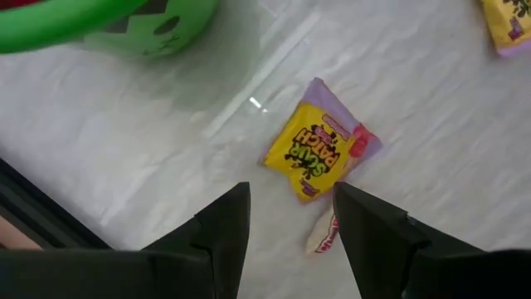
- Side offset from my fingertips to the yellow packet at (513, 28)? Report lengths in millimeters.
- Close to 168 millimeters to the right.
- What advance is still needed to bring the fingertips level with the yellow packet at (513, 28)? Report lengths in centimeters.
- 11.8 centimeters from the fingertips.
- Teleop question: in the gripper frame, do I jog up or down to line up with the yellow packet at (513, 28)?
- It's up.
